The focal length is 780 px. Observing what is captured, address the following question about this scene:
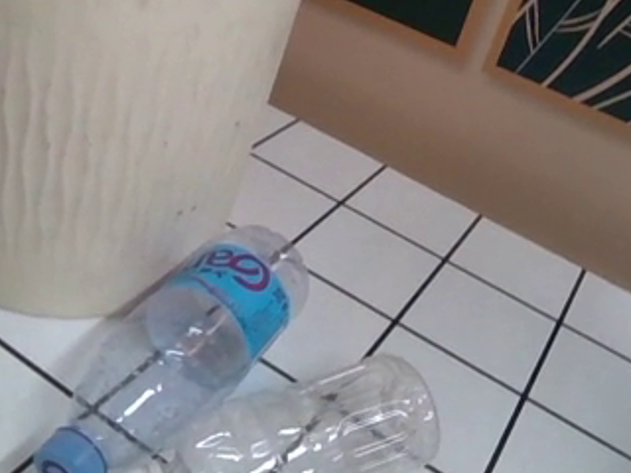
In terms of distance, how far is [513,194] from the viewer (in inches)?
29.90

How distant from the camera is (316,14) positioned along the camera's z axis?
30.75 inches

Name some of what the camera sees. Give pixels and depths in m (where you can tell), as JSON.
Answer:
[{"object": "bin", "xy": [95, 81], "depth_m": 0.375}, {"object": "blue-label bottle", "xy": [176, 351], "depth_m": 0.417}, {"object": "clear bottle", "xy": [300, 440]}]

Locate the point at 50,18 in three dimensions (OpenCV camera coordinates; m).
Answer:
(-0.122, -0.100, 0.351)

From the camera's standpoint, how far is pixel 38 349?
45.9 cm

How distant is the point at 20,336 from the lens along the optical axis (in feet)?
1.521

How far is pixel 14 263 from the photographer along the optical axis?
450mm

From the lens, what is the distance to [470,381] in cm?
53.3

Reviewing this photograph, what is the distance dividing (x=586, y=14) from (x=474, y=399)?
351 mm

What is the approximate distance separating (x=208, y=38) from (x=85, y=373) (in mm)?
208

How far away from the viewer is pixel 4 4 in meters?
0.351

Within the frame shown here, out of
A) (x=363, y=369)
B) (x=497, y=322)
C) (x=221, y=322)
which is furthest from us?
(x=497, y=322)

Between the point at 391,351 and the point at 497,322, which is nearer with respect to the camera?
the point at 391,351

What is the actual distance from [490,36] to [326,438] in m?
0.418

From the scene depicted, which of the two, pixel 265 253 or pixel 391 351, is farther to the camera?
pixel 391 351

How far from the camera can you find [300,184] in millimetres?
673

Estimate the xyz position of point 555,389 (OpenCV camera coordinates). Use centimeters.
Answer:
(16.6, 10.5, 54.9)

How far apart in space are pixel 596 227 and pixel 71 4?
0.548 meters
